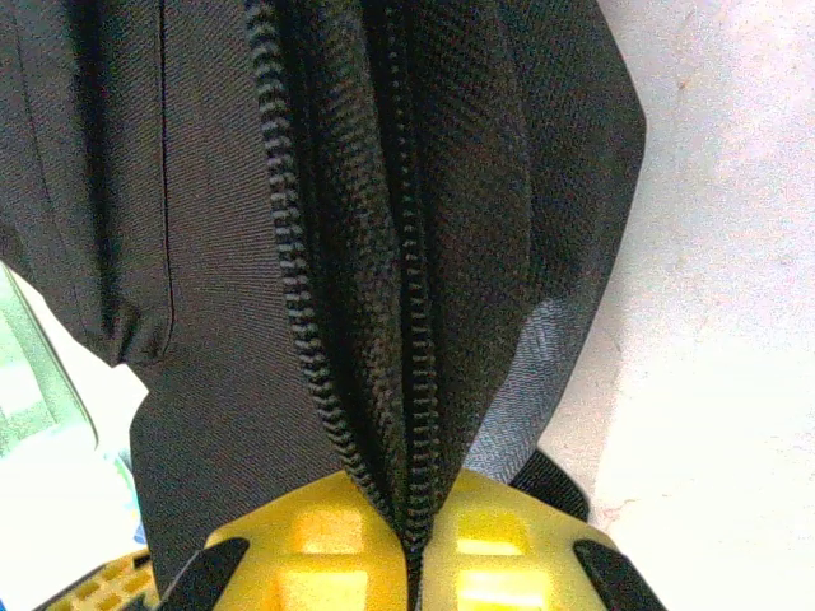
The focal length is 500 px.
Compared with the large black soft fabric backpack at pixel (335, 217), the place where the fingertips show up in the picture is lower.
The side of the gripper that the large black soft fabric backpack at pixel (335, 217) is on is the left.
